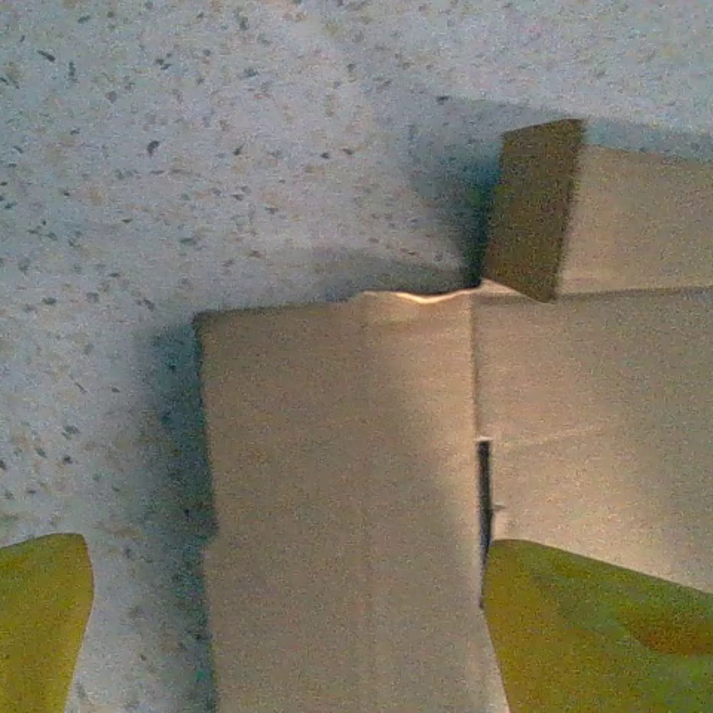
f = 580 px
What's the left-right separation from the fingertips to the cardboard @ (602, 401)? To line the gripper up with the cardboard @ (602, 401), it needs to move 0.13 m to the right.
how far do the fingers have to go forward to get to the cardboard @ (602, 401) In the gripper's forward direction, the gap from the tips to the cardboard @ (602, 401) measures 0.13 m.
